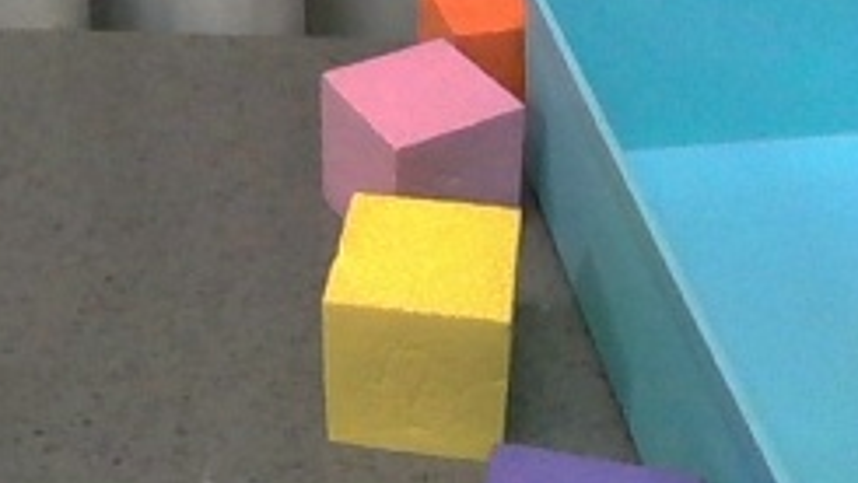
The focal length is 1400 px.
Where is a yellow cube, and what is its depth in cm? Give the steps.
Location: (418, 306)
Edge pixels: (406, 449), (427, 202)
Span in the image = √((427 - 406)² + (449 - 202)²) = 248 px
True span ≈ 8.2 cm
Depth = focal length × true span / span in the image = 1400 × 8.2 / 248 = 46.3 cm
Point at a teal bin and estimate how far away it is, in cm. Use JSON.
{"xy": [856, 169], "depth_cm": 60.9}
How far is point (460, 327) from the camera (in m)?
0.434
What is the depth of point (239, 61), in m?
0.699
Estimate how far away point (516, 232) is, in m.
0.463
